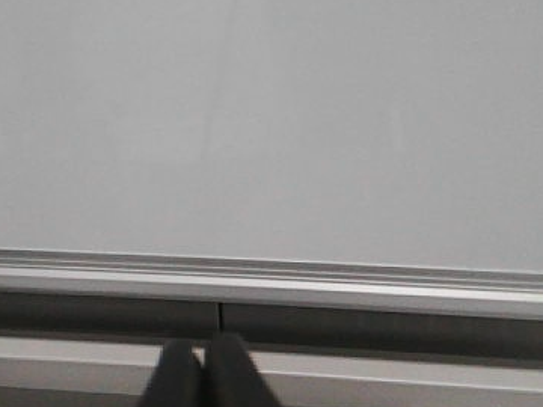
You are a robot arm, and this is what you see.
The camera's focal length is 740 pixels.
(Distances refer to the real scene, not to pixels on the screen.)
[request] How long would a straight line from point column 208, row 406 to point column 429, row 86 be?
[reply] ~19.9 centimetres.
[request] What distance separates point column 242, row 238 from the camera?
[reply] ~30.2 centimetres.
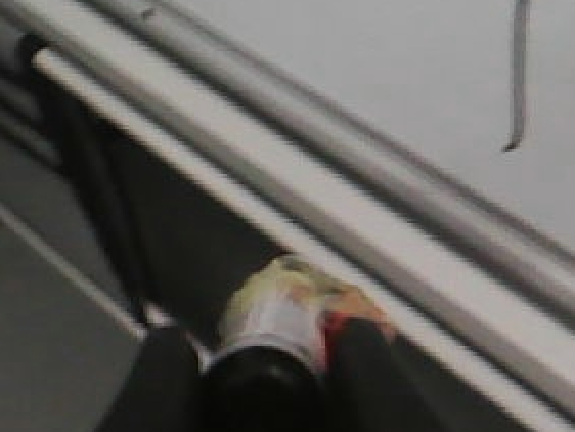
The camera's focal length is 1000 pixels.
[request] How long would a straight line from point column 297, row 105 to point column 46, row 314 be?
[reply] ~99.6 centimetres.
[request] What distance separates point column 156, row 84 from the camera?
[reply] ~36.5 centimetres.
